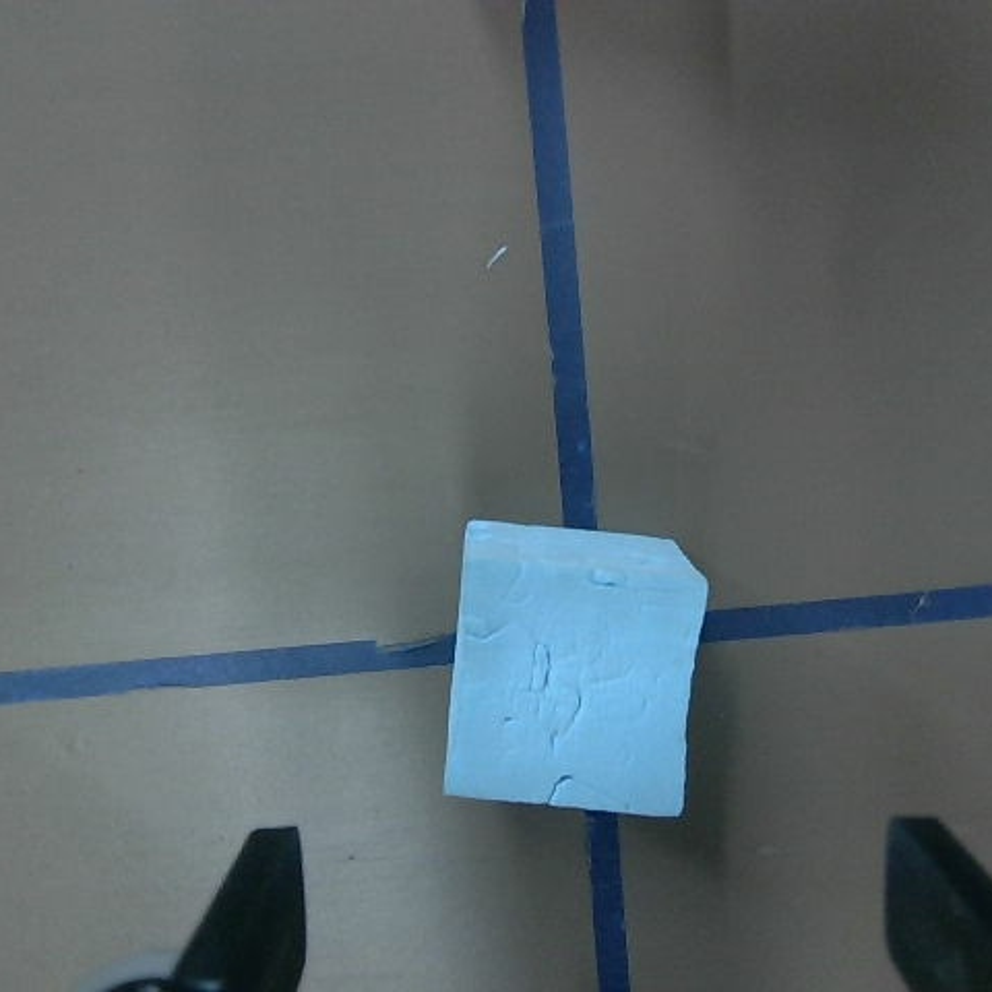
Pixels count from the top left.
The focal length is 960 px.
- How far must the fingertips go to be at the pale blue block near (579, 621)?
Options: 79mm | 160mm
- 79mm
